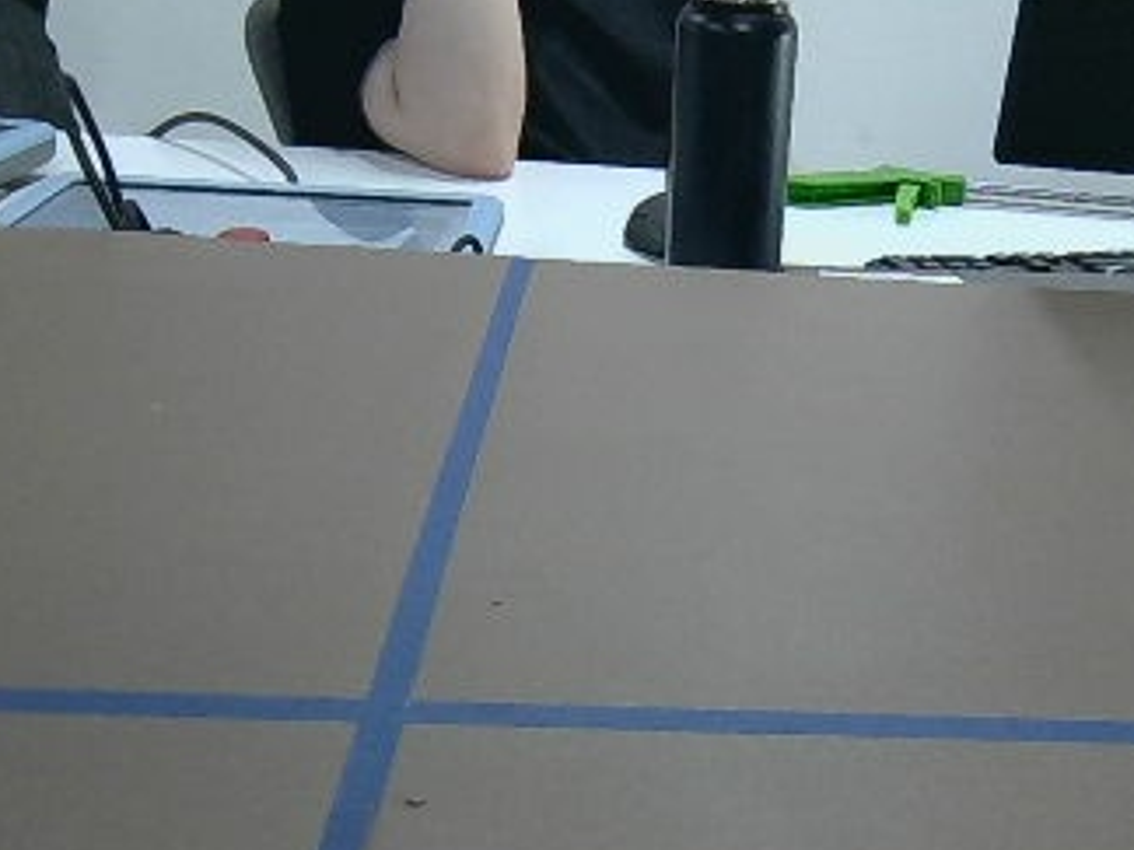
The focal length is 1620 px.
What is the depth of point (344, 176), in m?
1.202
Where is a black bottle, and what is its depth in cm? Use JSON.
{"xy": [736, 29], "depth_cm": 90.2}
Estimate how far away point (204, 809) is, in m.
0.335
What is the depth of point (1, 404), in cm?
52.5
